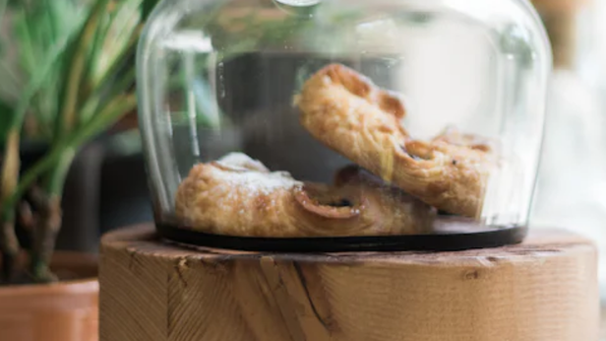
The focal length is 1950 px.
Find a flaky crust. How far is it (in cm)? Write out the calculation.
Position in the image: (293, 204)
Opposite edges: (176, 194), (432, 214)
Size in the image = √((432 - 176)² + (214 - 194)²) = 257 px
True size ≈ 11.9 cm
Depth = focal length · true size / size in the image = 1950 · 11.9 / 257 = 90.3 cm
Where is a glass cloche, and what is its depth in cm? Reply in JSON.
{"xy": [344, 28], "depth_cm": 93.7}
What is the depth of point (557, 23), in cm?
131.1
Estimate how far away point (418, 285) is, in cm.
86.4
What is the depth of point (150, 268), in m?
0.884
